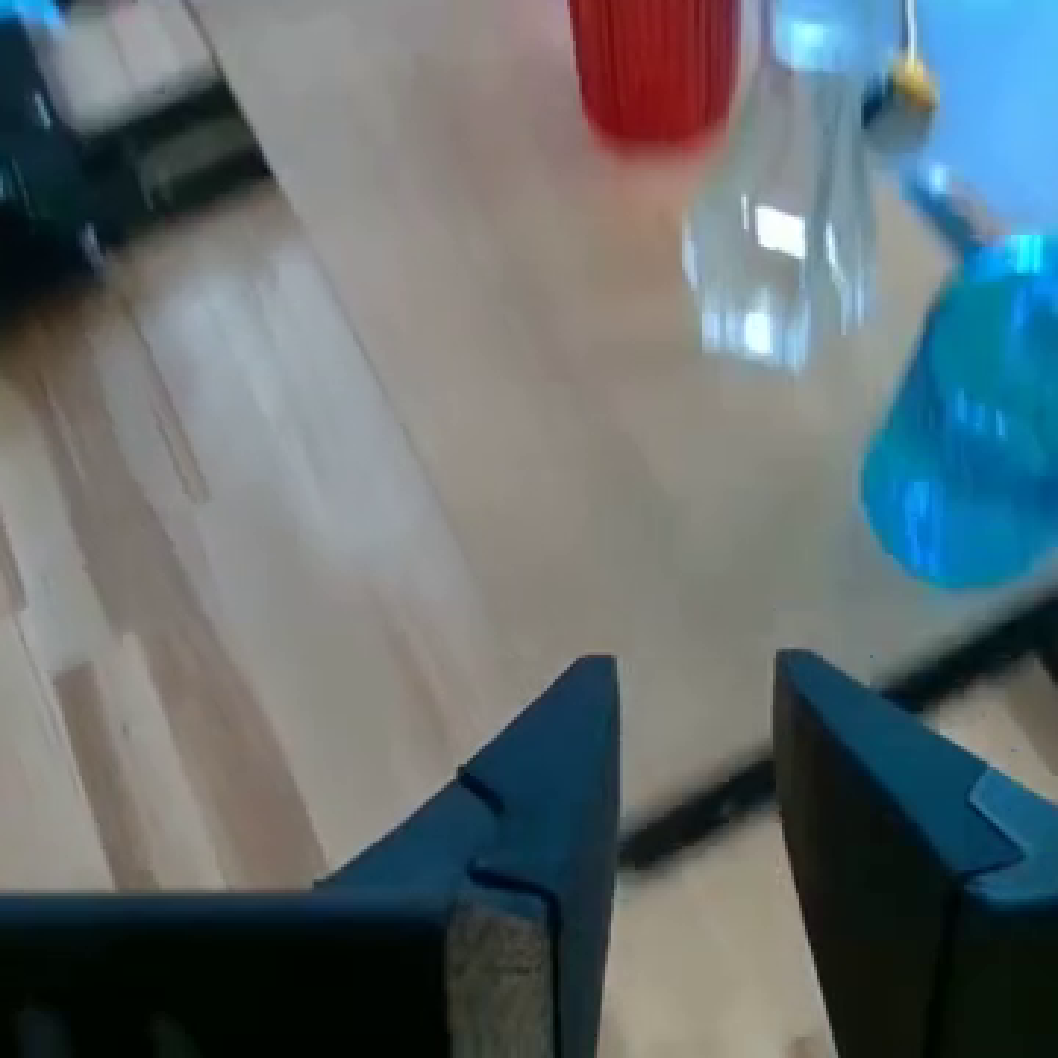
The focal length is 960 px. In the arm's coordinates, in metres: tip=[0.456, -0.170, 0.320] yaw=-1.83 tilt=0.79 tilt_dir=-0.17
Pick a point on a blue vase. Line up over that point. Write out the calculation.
Blue vase: at (1047, 383)
Where the gripper would land: (695, 841)
Gap right in the image: about 0.079 m
Gap up in the image: about 0.087 m
Image right, in the arm's axes = (cos(yaw), sin(yaw)) = (cos(-1.83), sin(-1.83)) = (-0.256, -0.967)
Image up, in the arm's axes = (-sin(yaw), cos(yaw)) = (0.967, -0.256)
Move = gap right * image right + gap up * image up = 0.079 * (-0.256, -0.967) + 0.087 * (0.967, -0.256) = (0.064, -0.099) m
Target = tip + move = (0.456, -0.170) + (0.064, -0.099) = (0.520, -0.269) m
Distance to move = sqrt(0.064^2 + (-0.099)^2) = 0.118 m
Already lined up (within 0.02 m)? 0.118 >= 0.02, so no
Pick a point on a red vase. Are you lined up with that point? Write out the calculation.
Red vase: at (656, 45)
Where the gripper would land: (695, 841)
Gap right in the image: about -0.004 m
Gap up in the image: about 0.245 m
Image right, in the arm's axes = (cos(yaw), sin(yaw)) = (cos(-1.83), sin(-1.83)) = (-0.256, -0.967)
Image up, in the arm's axes = (-sin(yaw), cos(yaw)) = (0.967, -0.256)
Move = gap right * image right + gap up * image up = -0.004 * (-0.256, -0.967) + 0.245 * (0.967, -0.256) = (0.238, -0.059) m
Target = tip + move = (0.456, -0.170) + (0.238, -0.059) = (0.694, -0.229) m
Distance to move = sqrt(0.238^2 + (-0.059)^2) = 0.245 m
Lined up (within 0.02 m)? 0.245 >= 0.02, so no
